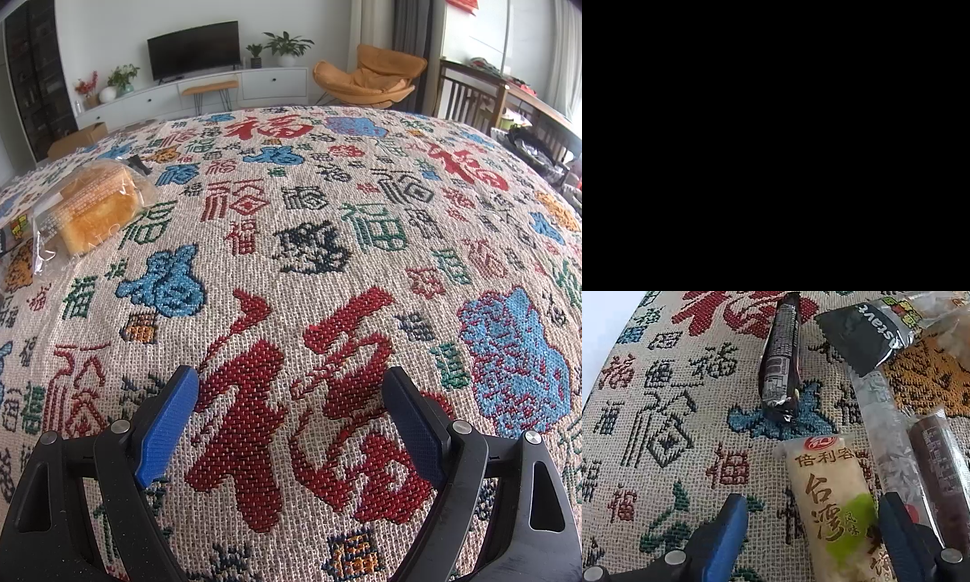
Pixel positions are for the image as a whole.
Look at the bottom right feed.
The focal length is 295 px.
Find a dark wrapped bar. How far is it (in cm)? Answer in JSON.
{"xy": [780, 354], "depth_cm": 15.7}
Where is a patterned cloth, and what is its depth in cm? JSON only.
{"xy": [664, 430], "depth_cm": 14.9}
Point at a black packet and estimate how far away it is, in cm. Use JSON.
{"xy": [867, 332], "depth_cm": 16.0}
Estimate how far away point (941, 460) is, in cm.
13.3
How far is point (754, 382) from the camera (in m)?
0.170
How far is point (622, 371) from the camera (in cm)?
17.1
